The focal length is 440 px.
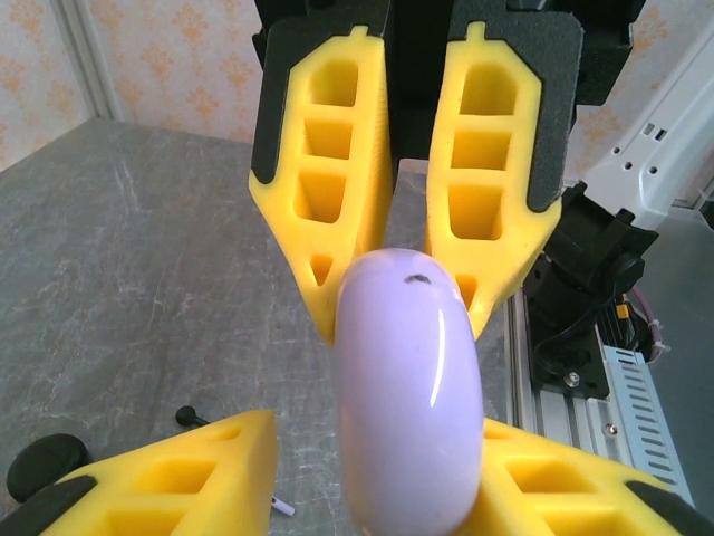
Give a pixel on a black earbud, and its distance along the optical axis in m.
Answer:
(191,417), 0.358 m

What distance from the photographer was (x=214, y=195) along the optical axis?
0.606 metres

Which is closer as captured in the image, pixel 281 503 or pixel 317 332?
pixel 281 503

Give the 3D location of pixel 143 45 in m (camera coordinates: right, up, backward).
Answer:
(-0.342, 0.368, -0.715)

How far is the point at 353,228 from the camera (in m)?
0.087

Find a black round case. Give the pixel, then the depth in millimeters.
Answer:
[45,462], 312 millimeters

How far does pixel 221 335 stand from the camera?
1.416 feet

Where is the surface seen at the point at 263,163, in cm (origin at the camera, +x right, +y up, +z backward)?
(-1.9, 2.2, -9.3)

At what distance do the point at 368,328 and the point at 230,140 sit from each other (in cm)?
73.1

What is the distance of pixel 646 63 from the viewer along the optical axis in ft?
1.882

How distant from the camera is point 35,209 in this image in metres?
0.560

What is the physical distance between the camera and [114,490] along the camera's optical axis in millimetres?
60

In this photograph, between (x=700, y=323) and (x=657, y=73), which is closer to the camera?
(x=700, y=323)

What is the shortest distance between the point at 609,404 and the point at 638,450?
0.145 ft

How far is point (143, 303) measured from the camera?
0.454m

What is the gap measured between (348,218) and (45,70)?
2.715 ft

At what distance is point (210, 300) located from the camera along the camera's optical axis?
463mm

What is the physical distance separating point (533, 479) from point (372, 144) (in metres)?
0.066

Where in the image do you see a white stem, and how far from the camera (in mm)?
(281, 506), 312 mm

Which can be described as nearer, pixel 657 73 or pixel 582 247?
pixel 582 247
